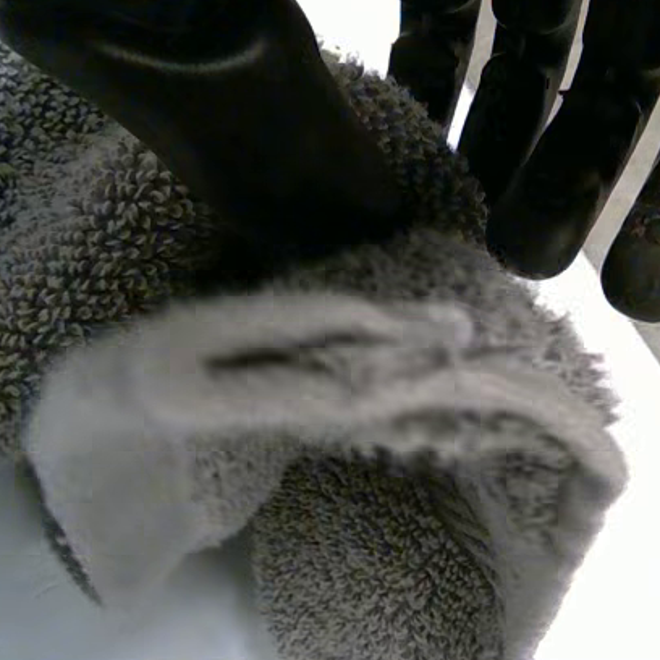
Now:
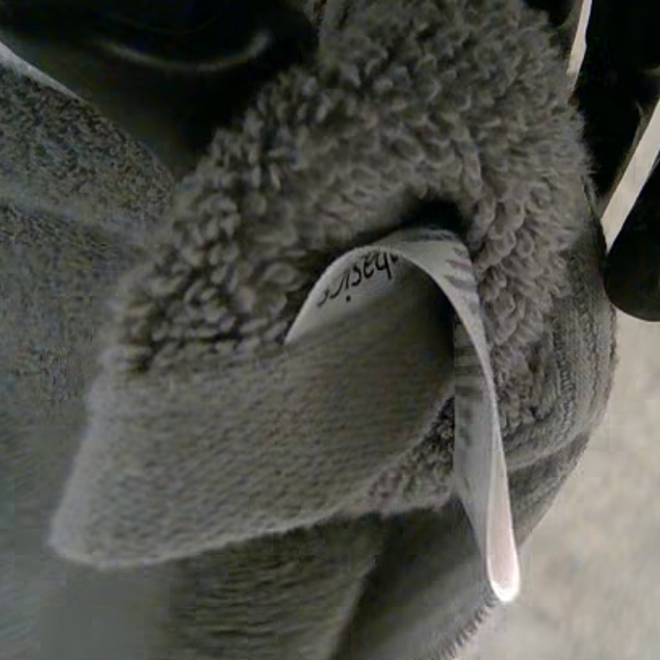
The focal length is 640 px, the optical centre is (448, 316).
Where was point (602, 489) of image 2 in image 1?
out of view
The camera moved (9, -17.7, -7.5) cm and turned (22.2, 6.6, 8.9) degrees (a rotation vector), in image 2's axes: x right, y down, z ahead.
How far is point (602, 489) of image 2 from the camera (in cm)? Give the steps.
Match in image 1: out of view, so can't triangulate
Depth by eye ≈ 67.0 cm
